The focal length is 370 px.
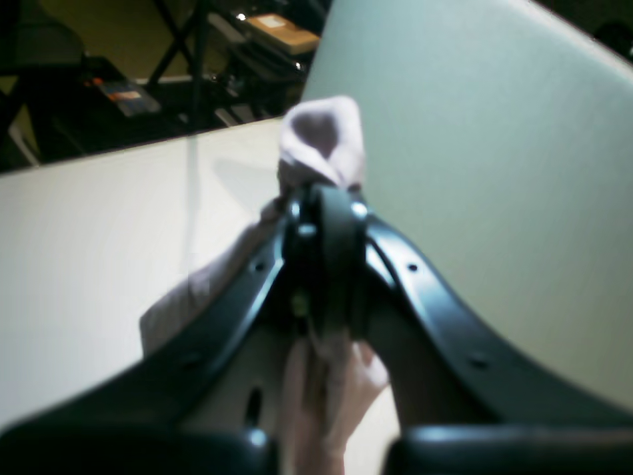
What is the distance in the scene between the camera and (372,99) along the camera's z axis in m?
0.54

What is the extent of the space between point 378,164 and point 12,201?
534 millimetres

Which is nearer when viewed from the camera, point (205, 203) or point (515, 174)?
point (515, 174)

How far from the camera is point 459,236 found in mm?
519

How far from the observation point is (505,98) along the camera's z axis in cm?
41.7

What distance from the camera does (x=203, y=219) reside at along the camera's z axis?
2.107ft

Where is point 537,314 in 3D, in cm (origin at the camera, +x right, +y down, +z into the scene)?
(30.2, 10.5, 48.0)

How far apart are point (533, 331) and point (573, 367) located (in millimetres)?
66

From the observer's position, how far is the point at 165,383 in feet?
0.18

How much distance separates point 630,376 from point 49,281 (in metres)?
0.75

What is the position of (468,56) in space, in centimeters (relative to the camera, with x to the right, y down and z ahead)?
(18.4, -21.8, 42.9)

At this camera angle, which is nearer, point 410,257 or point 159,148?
point 410,257

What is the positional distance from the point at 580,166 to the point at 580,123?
4.7 cm

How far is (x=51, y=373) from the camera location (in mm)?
426

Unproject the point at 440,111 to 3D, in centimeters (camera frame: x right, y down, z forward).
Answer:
(16.5, -16.7, 47.4)

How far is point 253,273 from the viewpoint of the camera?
84 mm

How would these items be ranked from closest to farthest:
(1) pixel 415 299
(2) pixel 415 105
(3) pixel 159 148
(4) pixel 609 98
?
(1) pixel 415 299
(4) pixel 609 98
(2) pixel 415 105
(3) pixel 159 148

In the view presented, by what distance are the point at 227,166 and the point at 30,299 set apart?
398 mm

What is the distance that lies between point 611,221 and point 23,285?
2.315 ft

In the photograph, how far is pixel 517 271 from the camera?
480mm

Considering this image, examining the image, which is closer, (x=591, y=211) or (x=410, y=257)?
(x=410, y=257)

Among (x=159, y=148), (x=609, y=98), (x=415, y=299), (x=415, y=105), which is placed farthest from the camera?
(x=159, y=148)

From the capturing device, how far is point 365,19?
0.50m
